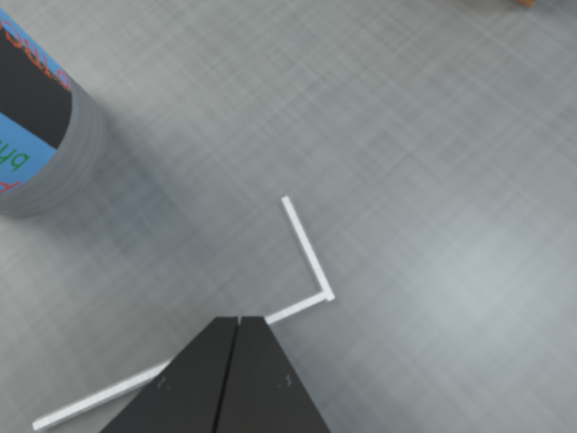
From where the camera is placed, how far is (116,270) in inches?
3.86

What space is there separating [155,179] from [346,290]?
0.191 ft

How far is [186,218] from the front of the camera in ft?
0.328

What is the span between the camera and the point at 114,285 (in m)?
0.097

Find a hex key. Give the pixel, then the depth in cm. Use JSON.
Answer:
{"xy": [271, 317], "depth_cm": 8.8}

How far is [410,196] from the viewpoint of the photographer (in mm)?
95

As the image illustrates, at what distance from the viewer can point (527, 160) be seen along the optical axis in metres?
0.095

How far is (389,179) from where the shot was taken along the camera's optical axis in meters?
0.097

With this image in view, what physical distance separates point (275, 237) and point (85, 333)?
5.2cm

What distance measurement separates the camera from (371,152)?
0.100 meters

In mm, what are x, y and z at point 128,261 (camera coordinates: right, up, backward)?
(-41, -11, -98)

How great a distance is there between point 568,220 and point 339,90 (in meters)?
0.064

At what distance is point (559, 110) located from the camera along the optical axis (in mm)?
97

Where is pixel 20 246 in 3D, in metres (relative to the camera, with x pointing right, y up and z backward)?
(-0.071, -0.008, -0.103)

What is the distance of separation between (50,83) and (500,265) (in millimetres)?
110
